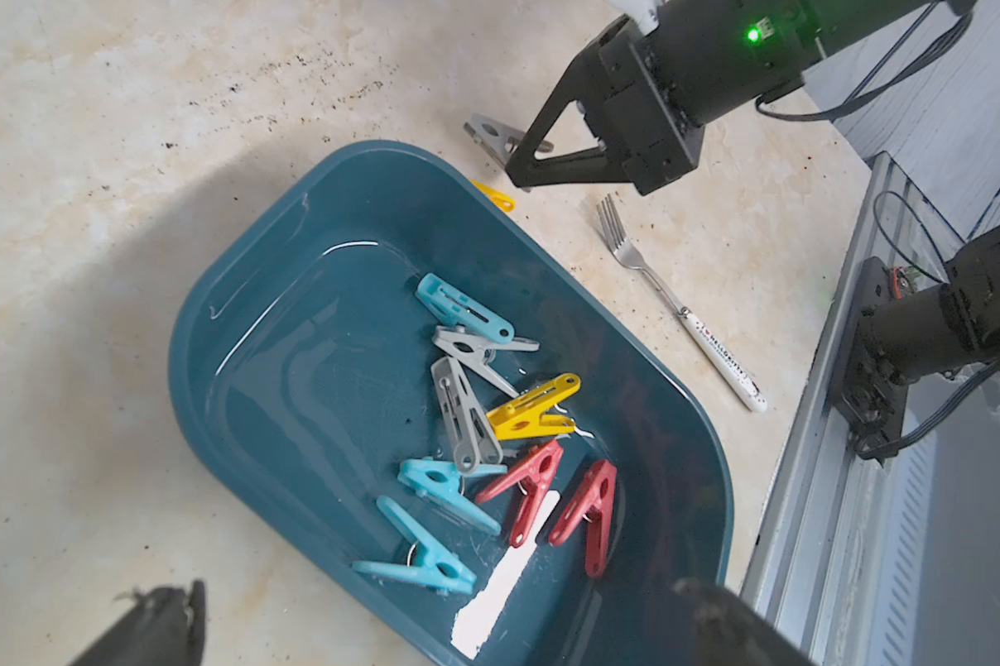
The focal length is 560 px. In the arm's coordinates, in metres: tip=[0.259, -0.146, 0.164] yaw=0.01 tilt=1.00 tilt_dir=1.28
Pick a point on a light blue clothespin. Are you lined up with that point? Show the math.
Light blue clothespin: at (444, 301)
Going straight down, the gripper lands at: (258, 590)
Error right in the picture ≈ 0.077 m
Error up in the picture ≈ 0.124 m
Picture right, in the arm's axes = (cos(yaw), sin(yaw)) = (cos(0.01), sin(0.01)) = (1.000, 0.010)
Picture up, in the arm's axes = (-sin(yaw), cos(yaw)) = (-0.010, 1.000)
Move = error right × picture right + error up × picture up = 0.077 × (1.000, 0.010) + 0.124 × (-0.010, 1.000) = (0.076, 0.125) m
New position = tip + move = (0.259, -0.146) + (0.076, 0.125) = (0.335, -0.021) m
Length of the move = √(0.076² + 0.125²) = 0.146 m
Lined up (within 0.02 m)? 0.146 ≥ 0.02, so no
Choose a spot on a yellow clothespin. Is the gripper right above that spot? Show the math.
Yellow clothespin: at (522, 418)
Going straight down, the gripper lands at: (258, 590)
Error right in the picture ≈ 0.120 m
Error up in the picture ≈ 0.072 m
Picture right, in the arm's axes = (cos(yaw), sin(yaw)) = (cos(0.01), sin(0.01)) = (1.000, 0.010)
Picture up, in the arm's axes = (-sin(yaw), cos(yaw)) = (-0.010, 1.000)
Move = error right × picture right + error up × picture up = 0.120 × (1.000, 0.010) + 0.072 × (-0.010, 1.000) = (0.119, 0.073) m
New position = tip + move = (0.259, -0.146) + (0.119, 0.073) = (0.378, -0.073) m
Length of the move = √(0.119² + 0.073²) = 0.140 m
Lined up (within 0.02 m)? 0.140 ≥ 0.02, so no
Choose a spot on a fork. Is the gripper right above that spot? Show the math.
Fork: at (616, 239)
Going straight down, the gripper lands at: (258, 590)
Error right in the picture ≈ 0.220 m
Error up in the picture ≈ 0.202 m
Picture right, in the arm's axes = (cos(yaw), sin(yaw)) = (cos(0.01), sin(0.01)) = (1.000, 0.010)
Picture up, in the arm's axes = (-sin(yaw), cos(yaw)) = (-0.010, 1.000)
Move = error right × picture right + error up × picture up = 0.220 × (1.000, 0.010) + 0.202 × (-0.010, 1.000) = (0.218, 0.204) m
New position = tip + move = (0.259, -0.146) + (0.218, 0.204) = (0.477, 0.058) m
Length of the move = √(0.218² + 0.204²) = 0.299 m
Lined up (within 0.02 m)? 0.299 ≥ 0.02, so no
